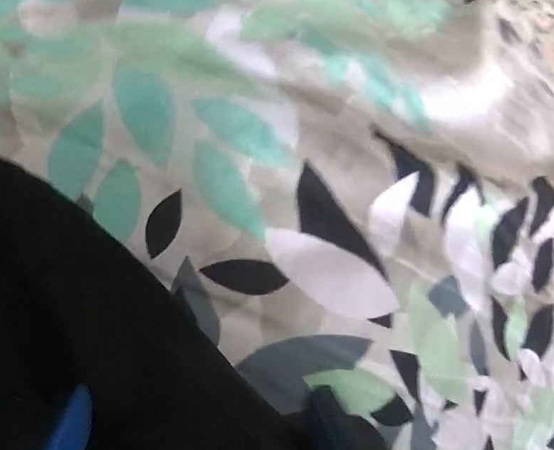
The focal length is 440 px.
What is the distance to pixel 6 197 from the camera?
0.112 m

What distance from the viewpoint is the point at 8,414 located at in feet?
0.305

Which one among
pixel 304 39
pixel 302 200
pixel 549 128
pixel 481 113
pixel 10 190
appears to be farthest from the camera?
pixel 549 128

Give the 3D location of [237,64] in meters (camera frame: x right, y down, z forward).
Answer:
(-0.014, -0.065, 0.168)

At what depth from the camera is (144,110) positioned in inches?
5.67

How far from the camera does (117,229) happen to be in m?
0.129

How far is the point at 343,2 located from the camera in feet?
0.706

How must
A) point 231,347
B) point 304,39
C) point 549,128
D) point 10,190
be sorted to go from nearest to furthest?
1. point 10,190
2. point 231,347
3. point 304,39
4. point 549,128

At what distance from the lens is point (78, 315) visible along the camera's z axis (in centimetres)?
11.0

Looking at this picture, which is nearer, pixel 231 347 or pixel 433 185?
pixel 231 347

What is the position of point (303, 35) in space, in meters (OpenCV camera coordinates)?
(0.015, -0.088, 0.191)

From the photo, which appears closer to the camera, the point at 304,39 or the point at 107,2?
the point at 107,2

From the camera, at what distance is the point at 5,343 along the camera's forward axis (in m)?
0.101

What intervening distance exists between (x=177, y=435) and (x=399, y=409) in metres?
0.091

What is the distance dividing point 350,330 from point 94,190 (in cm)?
10.1

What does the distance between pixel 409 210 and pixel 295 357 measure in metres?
0.085

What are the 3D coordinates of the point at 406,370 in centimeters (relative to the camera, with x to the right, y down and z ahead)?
(5.3, 5.5, 16.2)

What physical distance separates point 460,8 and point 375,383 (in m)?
0.278

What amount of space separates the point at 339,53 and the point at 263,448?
0.171 metres

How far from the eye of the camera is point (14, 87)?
4.91 inches

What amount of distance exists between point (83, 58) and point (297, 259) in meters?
0.106

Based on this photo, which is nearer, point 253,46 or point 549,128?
point 253,46

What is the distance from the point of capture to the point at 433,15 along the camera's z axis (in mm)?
257
